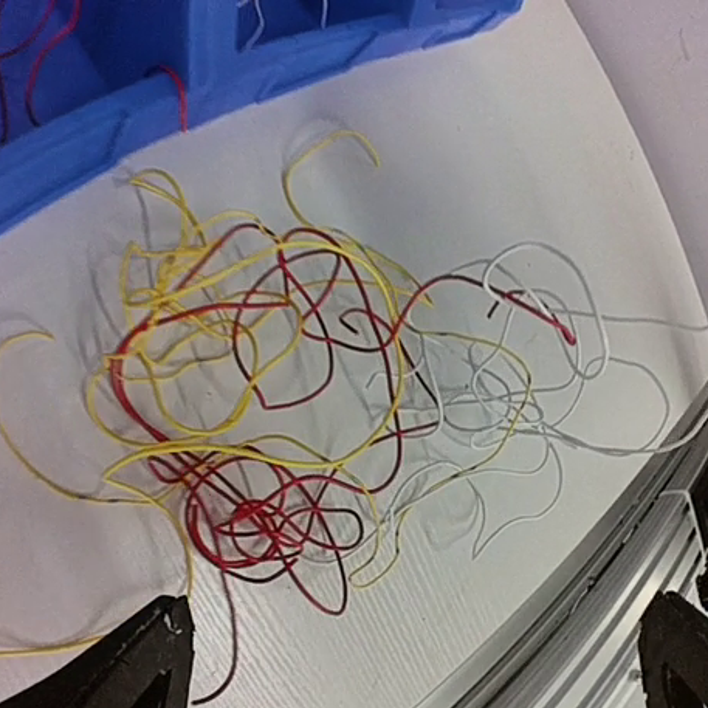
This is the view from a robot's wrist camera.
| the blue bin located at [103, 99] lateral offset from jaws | Left 4 inches |
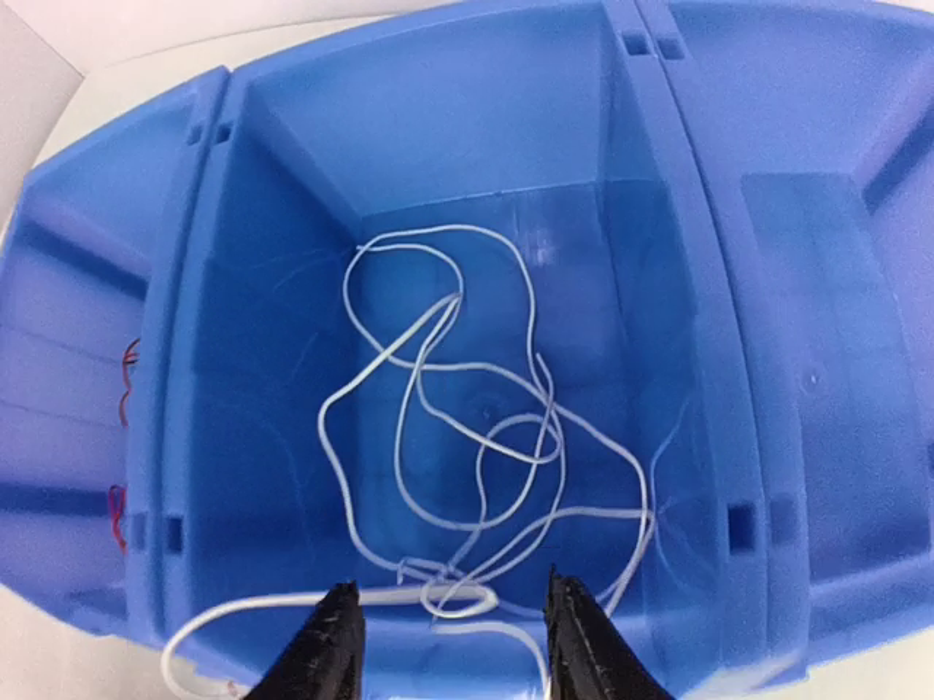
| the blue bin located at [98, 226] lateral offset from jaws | Left 8 inches |
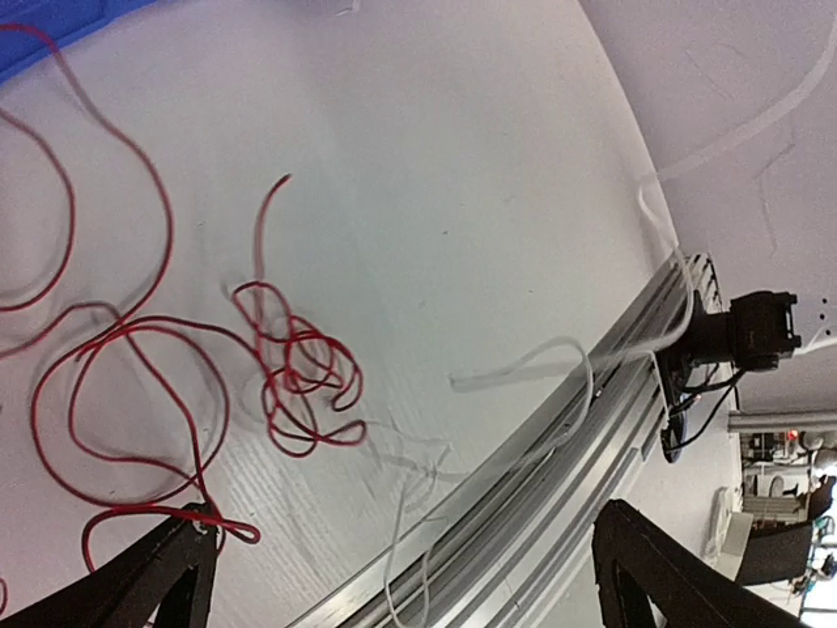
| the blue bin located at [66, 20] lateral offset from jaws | Left 5 inches |
